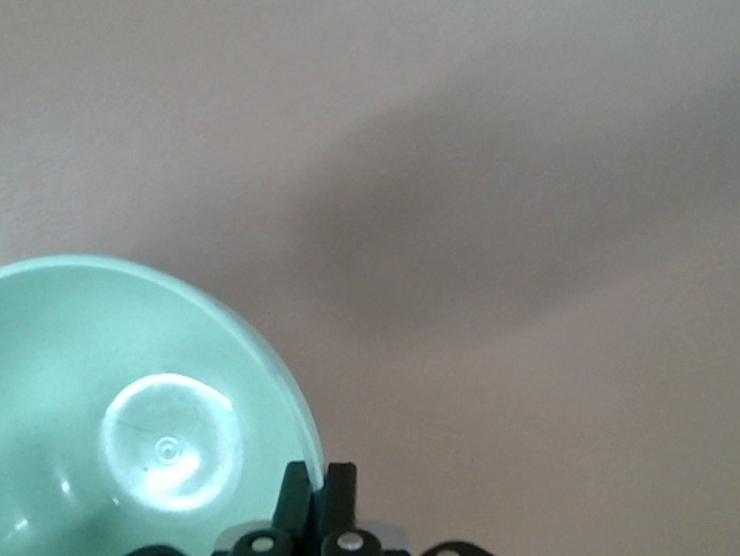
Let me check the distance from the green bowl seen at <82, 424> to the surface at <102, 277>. roughly 62 millimetres
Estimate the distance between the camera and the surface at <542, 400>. roughly 355 millimetres
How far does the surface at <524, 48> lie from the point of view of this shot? roughly 292 millimetres
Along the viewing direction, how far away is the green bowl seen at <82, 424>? roughly 196 millimetres
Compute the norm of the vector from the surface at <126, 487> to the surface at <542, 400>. roughly 240 millimetres
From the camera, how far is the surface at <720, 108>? roughly 300 millimetres
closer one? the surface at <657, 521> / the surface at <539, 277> the surface at <539, 277>
